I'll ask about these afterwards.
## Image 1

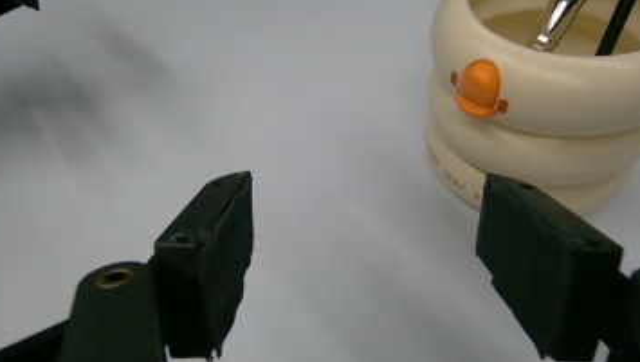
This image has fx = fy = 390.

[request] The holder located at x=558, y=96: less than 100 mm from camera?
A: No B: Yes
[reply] A
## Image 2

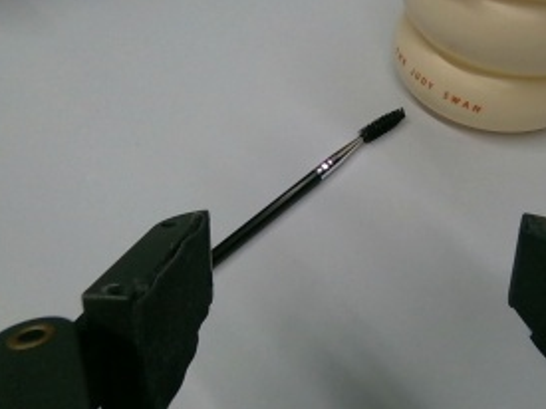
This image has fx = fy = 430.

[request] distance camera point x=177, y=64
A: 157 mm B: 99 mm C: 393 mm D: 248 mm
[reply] D
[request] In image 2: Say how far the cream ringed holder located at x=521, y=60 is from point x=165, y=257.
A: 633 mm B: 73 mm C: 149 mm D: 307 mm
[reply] C
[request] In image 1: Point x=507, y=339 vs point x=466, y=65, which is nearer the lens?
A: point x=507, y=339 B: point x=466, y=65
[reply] B
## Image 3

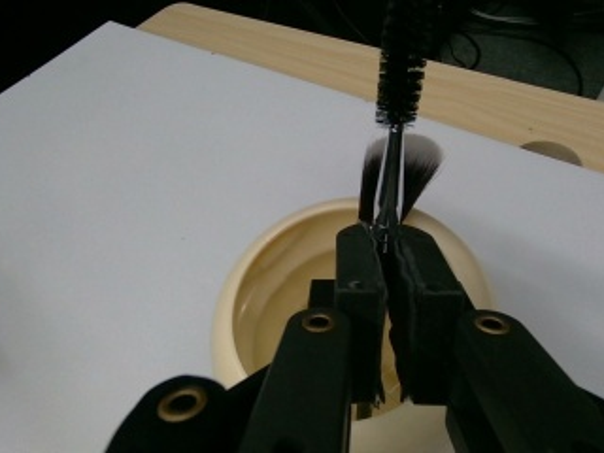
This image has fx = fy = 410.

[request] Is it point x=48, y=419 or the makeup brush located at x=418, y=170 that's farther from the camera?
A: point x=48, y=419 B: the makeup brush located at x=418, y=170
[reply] A
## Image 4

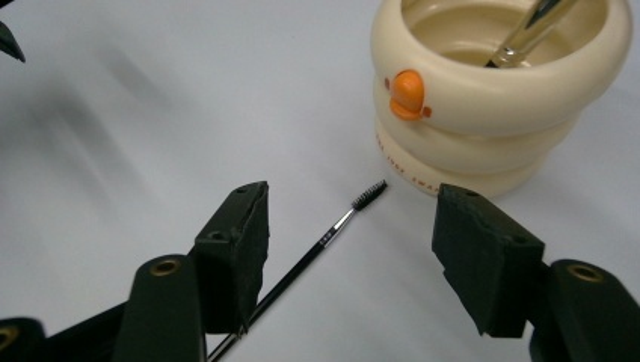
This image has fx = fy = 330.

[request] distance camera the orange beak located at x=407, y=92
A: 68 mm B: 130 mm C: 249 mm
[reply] B
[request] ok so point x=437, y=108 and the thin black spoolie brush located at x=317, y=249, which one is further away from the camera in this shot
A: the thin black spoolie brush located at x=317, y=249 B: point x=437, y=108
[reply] A
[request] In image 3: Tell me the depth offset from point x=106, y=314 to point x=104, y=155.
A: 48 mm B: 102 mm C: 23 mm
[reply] B
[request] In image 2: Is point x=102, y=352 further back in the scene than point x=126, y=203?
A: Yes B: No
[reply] B
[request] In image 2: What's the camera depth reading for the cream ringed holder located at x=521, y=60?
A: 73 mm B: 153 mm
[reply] B
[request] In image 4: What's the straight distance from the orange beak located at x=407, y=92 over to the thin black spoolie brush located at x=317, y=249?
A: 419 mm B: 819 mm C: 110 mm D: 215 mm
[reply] C
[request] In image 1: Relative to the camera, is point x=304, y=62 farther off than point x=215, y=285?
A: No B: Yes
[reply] B
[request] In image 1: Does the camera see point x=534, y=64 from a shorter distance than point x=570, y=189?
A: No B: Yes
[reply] B
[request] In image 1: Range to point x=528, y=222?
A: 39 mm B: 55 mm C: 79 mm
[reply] C
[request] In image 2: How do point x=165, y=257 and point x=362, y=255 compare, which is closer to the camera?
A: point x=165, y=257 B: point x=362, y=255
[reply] A
